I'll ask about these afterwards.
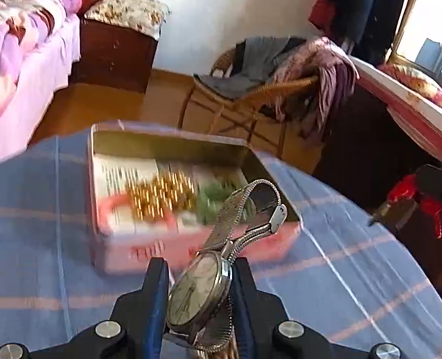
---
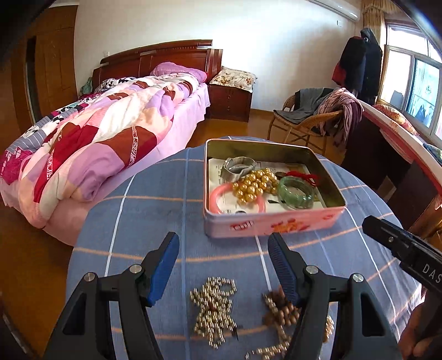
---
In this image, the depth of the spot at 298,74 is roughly 5.9 ft.
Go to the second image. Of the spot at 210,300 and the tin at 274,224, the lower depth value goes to the spot at 210,300.
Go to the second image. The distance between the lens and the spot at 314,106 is 3.7 ft.
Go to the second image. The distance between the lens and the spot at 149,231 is 0.6 ft.
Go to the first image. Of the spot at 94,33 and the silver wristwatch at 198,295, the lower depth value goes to the silver wristwatch at 198,295.
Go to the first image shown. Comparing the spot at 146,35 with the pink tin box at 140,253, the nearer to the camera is the pink tin box at 140,253.
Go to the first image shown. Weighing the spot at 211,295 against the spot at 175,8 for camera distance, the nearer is the spot at 211,295.
